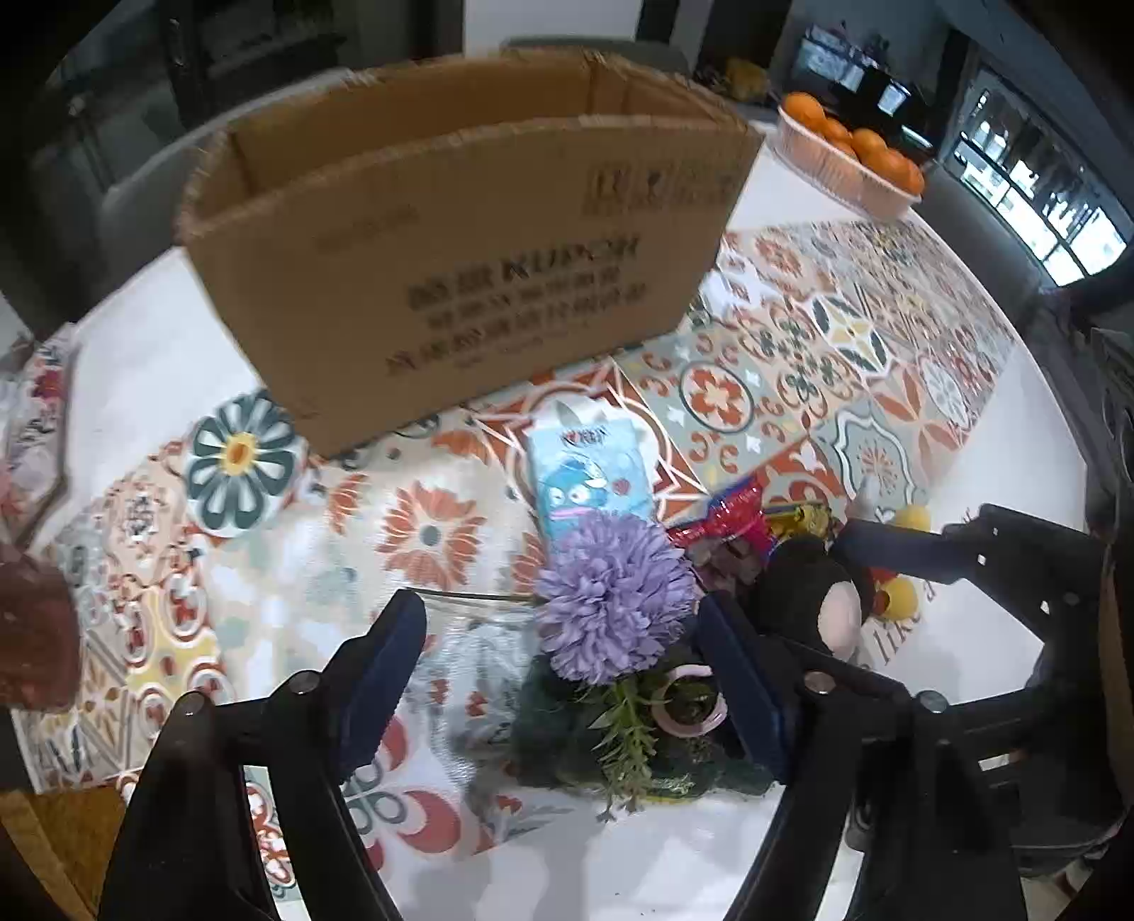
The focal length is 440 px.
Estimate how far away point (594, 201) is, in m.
0.14
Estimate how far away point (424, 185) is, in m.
0.11
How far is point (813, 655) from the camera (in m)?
0.10
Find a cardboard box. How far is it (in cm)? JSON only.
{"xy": [407, 241], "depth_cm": 12.2}
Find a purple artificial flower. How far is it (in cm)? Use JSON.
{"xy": [620, 589], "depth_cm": 12.7}
